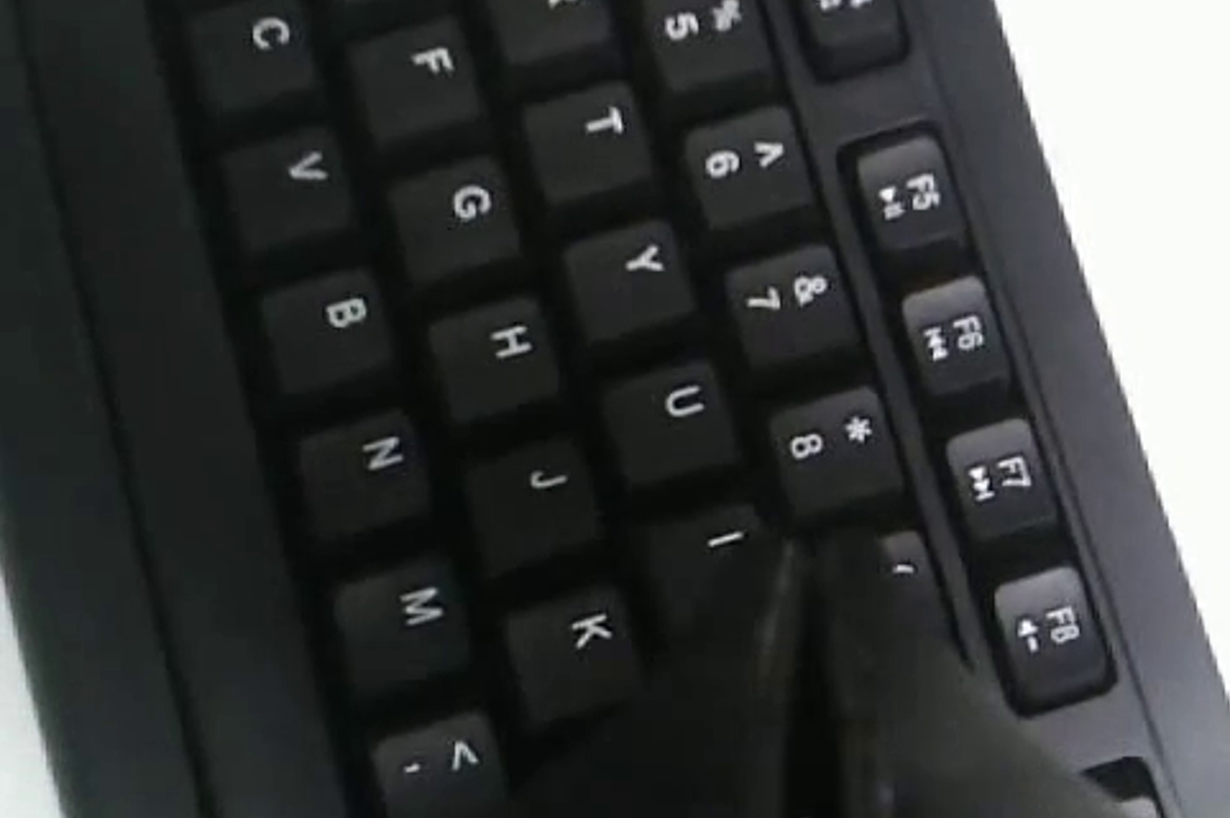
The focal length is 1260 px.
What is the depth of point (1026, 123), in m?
0.168
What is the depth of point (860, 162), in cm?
16.3
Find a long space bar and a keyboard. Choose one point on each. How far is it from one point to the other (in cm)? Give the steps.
Long space bar: pixel (228, 604), depth ~ 15.7 cm
Keyboard: pixel (520, 213), depth ~ 16.4 cm
Gap across the image ~ 6.0 cm
Depth gap = 16.4 - 15.7 = 0.7 cm
Distance = sqrt(gap across the image**2 + depth gap**2) = sqrt(6.0**2 + 0.7**2) = 6.0 cm
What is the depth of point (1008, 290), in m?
0.164
